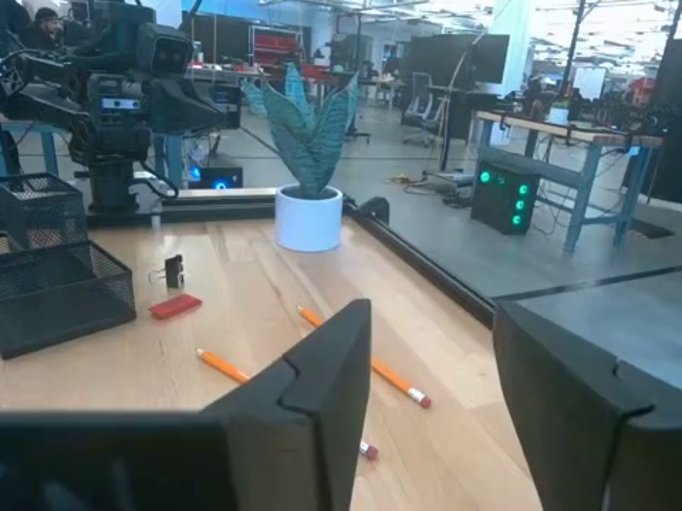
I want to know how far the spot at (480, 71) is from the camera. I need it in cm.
About 410.1 centimetres.
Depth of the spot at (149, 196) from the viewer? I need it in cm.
Maybe 77.1 centimetres.
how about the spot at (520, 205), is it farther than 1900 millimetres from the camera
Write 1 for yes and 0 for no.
1
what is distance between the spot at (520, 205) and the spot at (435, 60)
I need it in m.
Around 1.880 metres, point to point.
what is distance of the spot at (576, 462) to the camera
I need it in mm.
Roughly 67 millimetres from the viewpoint.
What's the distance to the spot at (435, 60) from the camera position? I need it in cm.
It's about 448.6 centimetres away.
